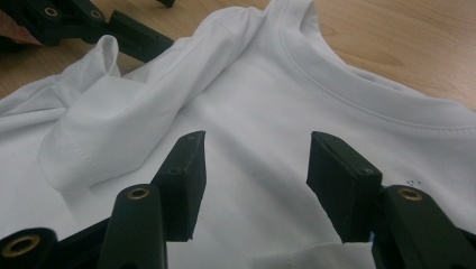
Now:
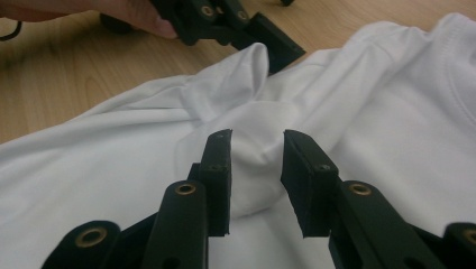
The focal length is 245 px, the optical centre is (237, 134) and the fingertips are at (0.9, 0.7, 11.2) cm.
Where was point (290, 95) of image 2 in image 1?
[156, 77]
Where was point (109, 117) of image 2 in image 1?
out of view
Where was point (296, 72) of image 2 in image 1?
[161, 58]
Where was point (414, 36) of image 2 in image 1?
[252, 14]
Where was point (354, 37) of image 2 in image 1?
[204, 21]
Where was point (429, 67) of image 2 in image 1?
[268, 37]
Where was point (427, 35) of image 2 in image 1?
[261, 12]
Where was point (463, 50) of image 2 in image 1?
[293, 21]
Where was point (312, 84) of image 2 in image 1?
[172, 65]
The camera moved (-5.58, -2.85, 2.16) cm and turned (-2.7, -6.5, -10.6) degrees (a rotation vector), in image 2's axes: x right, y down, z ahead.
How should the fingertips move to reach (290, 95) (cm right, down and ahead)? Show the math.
In image 1: (156, 77)
Lens distortion: small
Without the rotation = (156, 77) rotated by (2.7, 6.5, 10.6) degrees = (197, 55)
Parallax in x = 197 - 290 = -93 px
Pixels from centre = 197 - 237 = -40 px
Depth = (focal length * move right - pixels from centre * move ahead) / parallax = (245 * (-5.58) - (-40) * 2.16) / (-93) = (-1367.1 - (-86.4)) / (-93) = -1280.7 / (-93) = 13.8 cm
Right of the camera = (x - centre x) * depth / focal length = (290 - 237) * 13.8 / 245 = 3.0 cm
Down from the camera = (y - centre y) * depth / focal length = (95 - 134) * 13.8 / 245 = -2.2 cm
Offset = (right, down, depth) - fingertips = (3.0, -2.2, 13.8) - (0.9, 0.7, 11.2) = (2.1, -2.9, 2.6) cm
Between the fingers? no
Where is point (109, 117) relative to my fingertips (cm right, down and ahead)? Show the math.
In image 1: out of view, so can't triangulate
Estimated depth ~ 14.4 cm
Right of the camera = (x - centre x) * depth / focal length = (109 - 237) * 14.4 / 245 = -7.5 cm
Down from the camera = (y - centre y) * depth / focal length = (117 - 134) * 14.4 / 245 = -1.0 cm
Offset = (right, down, depth) - fingertips = (-7.5, -1.0, 14.4) - (0.9, 0.7, 11.2) = (-8.4, -1.7, 3.2) cm
Between the fingers? no
